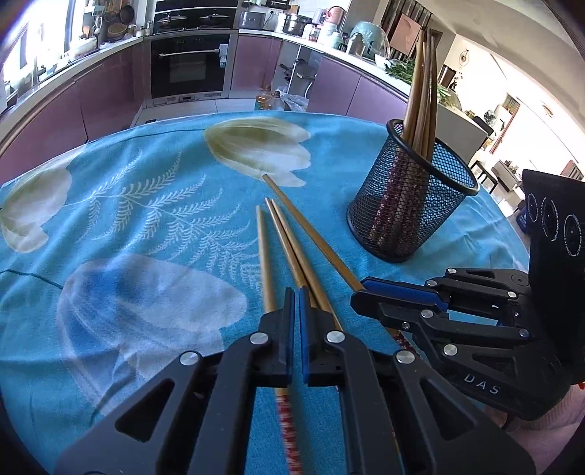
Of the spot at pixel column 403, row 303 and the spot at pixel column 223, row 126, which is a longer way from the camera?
The spot at pixel column 223, row 126.
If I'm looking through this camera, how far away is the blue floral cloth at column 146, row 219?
About 0.157 m.
